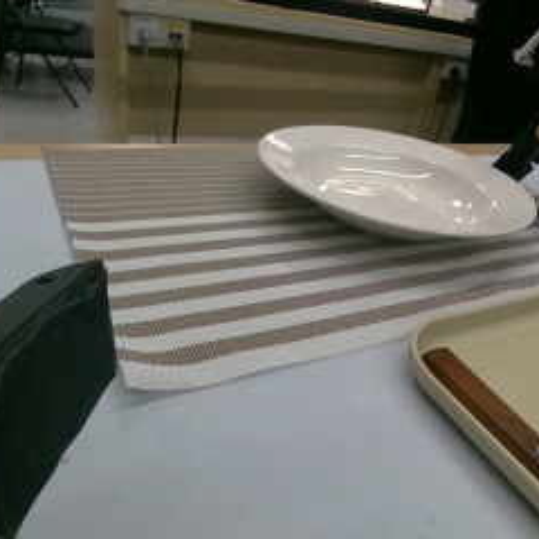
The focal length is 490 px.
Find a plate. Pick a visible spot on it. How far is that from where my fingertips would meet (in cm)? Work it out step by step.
Where the fingertips would meet: pixel (345, 297), depth: about 11.2 cm
Plate: pixel (398, 187), depth: about 42.2 cm
Ahead = object depth - fingertip depth = 42.2 - 11.2 = 31.0 cm
Right of the fingertips: about 7.6 cm
Down from the fingertips: about -7.7 cm
Distance = sqrt(ahead^2 + right^2 + down^2) = sqrt(31.0^2 + 7.6^2 + (-7.7)^2) = 32.8 cm
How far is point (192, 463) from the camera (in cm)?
16.7
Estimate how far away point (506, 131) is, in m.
1.579
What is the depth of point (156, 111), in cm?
151.6
